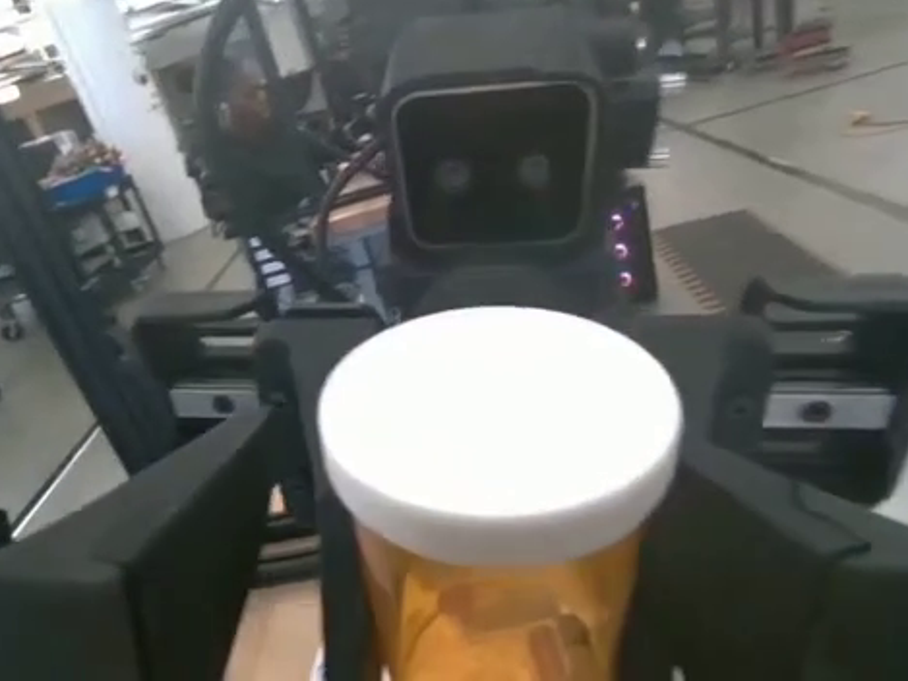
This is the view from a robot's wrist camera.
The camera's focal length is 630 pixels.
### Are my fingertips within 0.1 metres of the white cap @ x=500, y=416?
yes

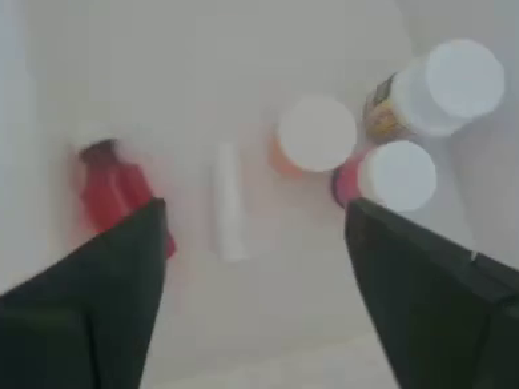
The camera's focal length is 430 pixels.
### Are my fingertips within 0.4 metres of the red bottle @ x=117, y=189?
yes

